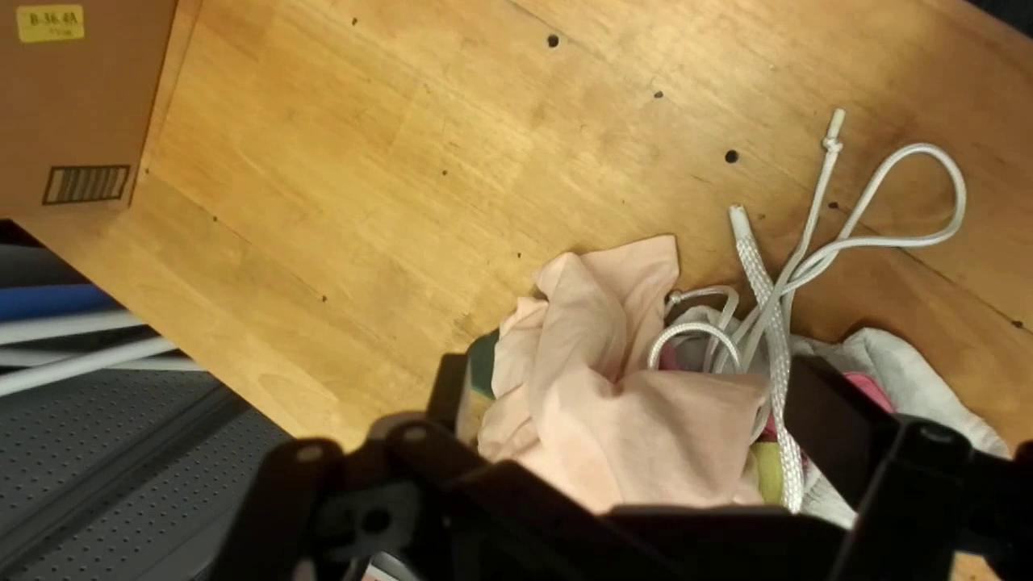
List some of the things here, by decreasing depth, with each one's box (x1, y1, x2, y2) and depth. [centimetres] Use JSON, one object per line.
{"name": "white pole", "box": [0, 348, 204, 371], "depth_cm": 103.2}
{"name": "white pole", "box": [0, 336, 175, 397], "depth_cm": 101.8}
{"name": "white pole", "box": [0, 310, 145, 345], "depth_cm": 101.3}
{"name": "brown cardboard box", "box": [0, 0, 176, 217], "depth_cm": 48.7}
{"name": "white fabric", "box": [674, 307, 1010, 528], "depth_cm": 41.8}

